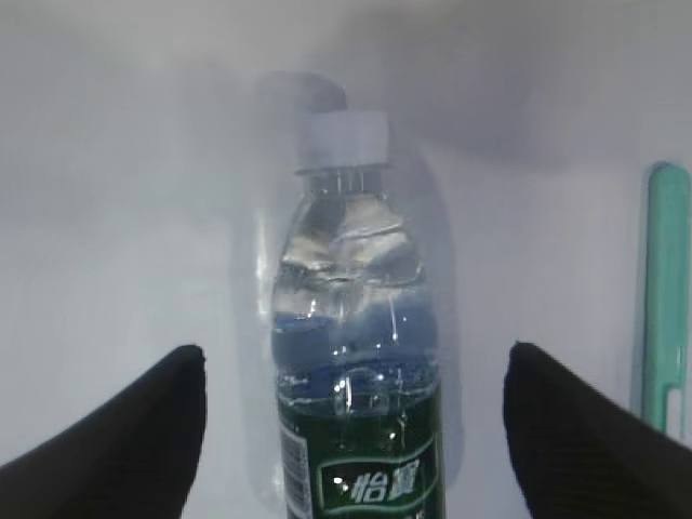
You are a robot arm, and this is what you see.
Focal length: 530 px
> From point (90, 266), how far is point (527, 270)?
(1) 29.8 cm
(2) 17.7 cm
(2) 17.7 cm
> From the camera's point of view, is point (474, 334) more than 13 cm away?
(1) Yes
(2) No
(1) Yes
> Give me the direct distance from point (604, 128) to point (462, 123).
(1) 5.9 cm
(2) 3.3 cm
(1) 5.9 cm
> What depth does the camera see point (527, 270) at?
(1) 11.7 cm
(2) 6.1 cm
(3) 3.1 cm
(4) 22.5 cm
(4) 22.5 cm
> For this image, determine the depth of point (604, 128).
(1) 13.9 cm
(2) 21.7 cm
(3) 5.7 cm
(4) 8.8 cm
(2) 21.7 cm
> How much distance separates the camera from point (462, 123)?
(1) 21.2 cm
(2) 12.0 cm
(1) 21.2 cm
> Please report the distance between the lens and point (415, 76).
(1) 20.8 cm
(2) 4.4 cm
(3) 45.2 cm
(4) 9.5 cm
(1) 20.8 cm
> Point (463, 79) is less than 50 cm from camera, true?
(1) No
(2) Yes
(2) Yes
